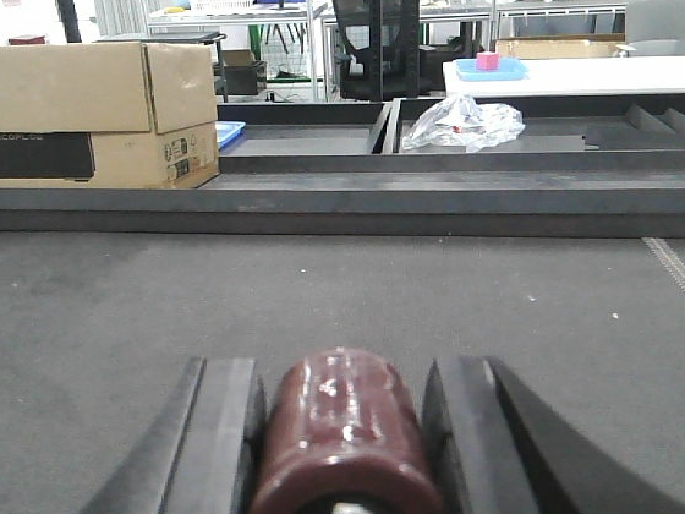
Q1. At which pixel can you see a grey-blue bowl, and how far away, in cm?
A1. This photo doesn't show any grey-blue bowl.

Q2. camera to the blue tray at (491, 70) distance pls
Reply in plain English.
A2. The distance between the lens and the blue tray at (491, 70) is 193.8 centimeters.

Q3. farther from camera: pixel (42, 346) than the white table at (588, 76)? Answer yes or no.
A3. no

